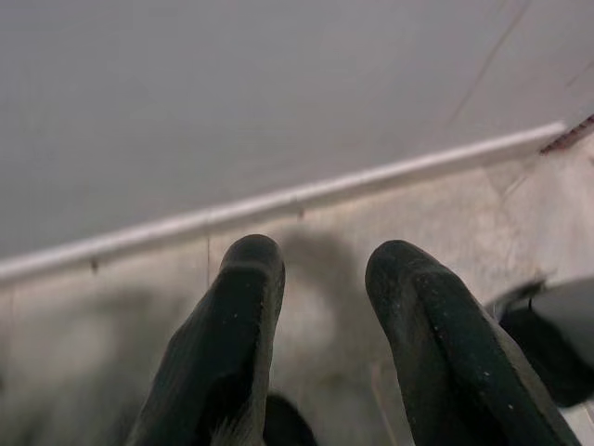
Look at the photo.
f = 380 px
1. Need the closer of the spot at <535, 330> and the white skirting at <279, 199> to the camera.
The closer one is the spot at <535, 330>.
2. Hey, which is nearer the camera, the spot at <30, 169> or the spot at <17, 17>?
That would be the spot at <17, 17>.
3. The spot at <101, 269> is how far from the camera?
The camera is 68.0 cm from the spot at <101, 269>.
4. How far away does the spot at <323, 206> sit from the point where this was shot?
70.2 cm.
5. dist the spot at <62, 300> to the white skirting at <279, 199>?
They're about 43.0 cm apart.
